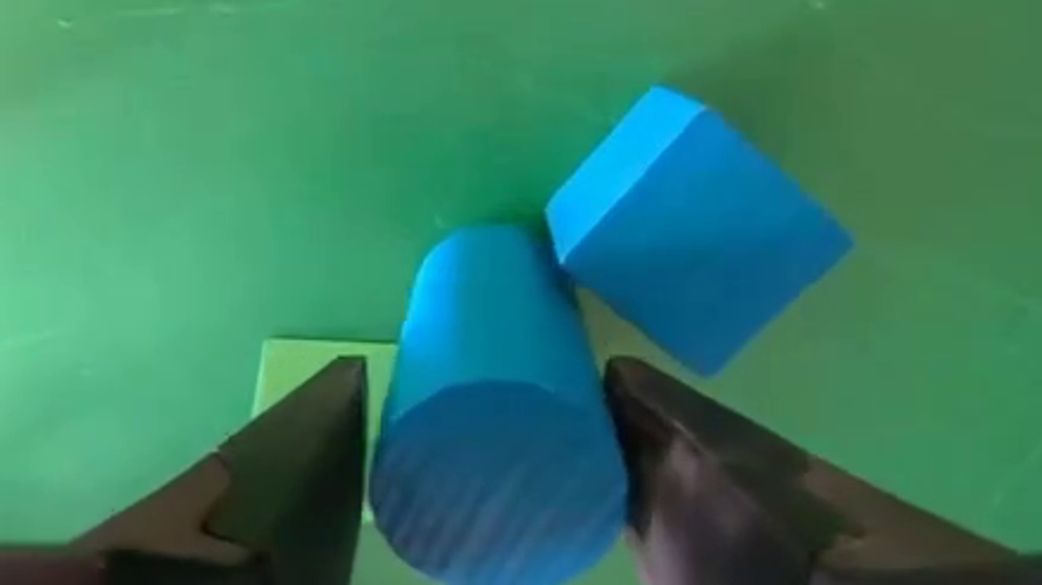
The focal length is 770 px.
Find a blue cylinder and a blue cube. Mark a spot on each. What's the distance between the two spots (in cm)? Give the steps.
Blue cylinder: pixel (488, 410), depth ~ 8.0 cm
Blue cube: pixel (700, 224), depth ~ 9.8 cm
Difference across the image ~ 3.5 cm
Depth difference = 9.8 - 8.0 = 1.8 cm
Straight-line distance = sqrt(difference across the image**2 + depth difference**2) = sqrt(3.5**2 + 1.8**2) = 3.9 cm
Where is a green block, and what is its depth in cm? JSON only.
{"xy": [289, 360], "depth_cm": 14.2}
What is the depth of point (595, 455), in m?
0.080
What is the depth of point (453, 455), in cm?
8.1
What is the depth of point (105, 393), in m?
0.149
